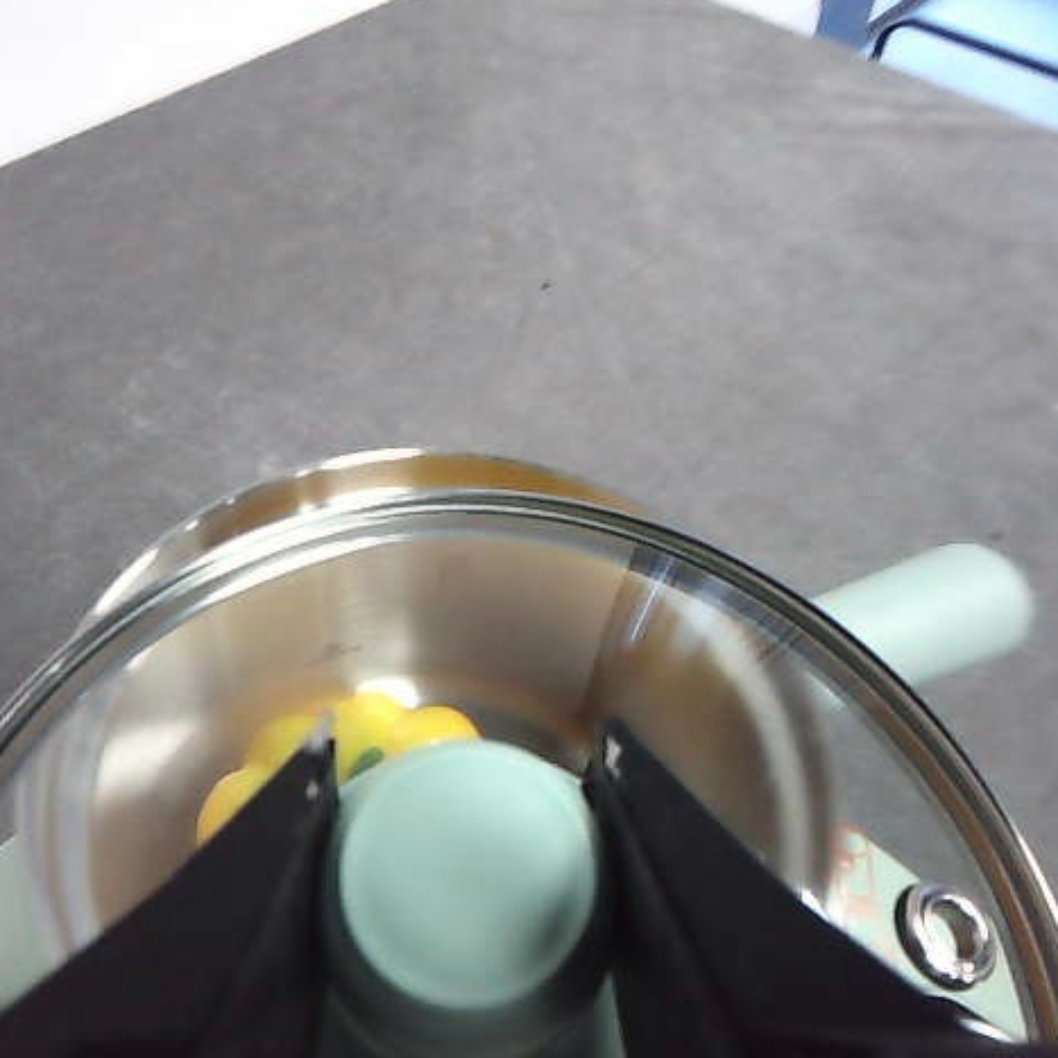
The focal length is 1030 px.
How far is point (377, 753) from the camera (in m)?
0.15
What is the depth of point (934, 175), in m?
0.63
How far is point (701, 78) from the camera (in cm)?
70.3
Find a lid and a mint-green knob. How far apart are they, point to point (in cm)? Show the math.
Lid: at (535, 615), depth: about 17.6 cm
Mint-green knob: at (461, 911), depth: about 9.7 cm
Difference in the image plane: about 2.4 cm
Depth difference = 17.6 - 9.7 = 7.9 cm
Straight-line distance = sqrt(difference in the image plane^2 + depth difference^2) = sqrt(2.4^2 + 7.9^2) = 8.3 cm
